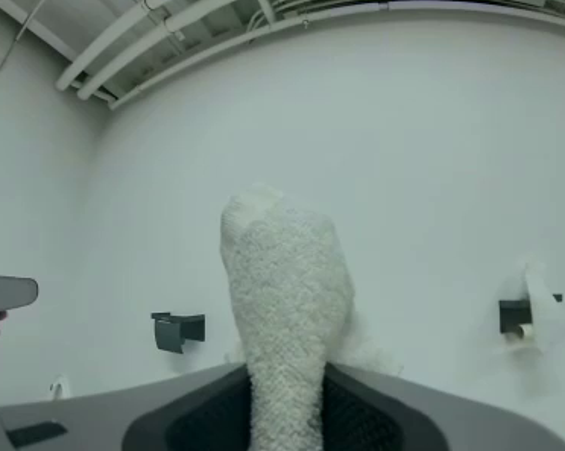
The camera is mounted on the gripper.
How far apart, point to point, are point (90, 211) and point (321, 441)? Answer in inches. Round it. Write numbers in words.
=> Sixty-eight inches
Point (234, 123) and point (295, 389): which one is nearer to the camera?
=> Point (295, 389)
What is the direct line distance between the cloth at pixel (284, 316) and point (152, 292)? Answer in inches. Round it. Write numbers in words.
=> Thirty-nine inches
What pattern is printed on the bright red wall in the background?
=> The wall is plain white.
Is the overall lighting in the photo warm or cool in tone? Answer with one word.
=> Cool
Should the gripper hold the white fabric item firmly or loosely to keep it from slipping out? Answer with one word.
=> Firmly
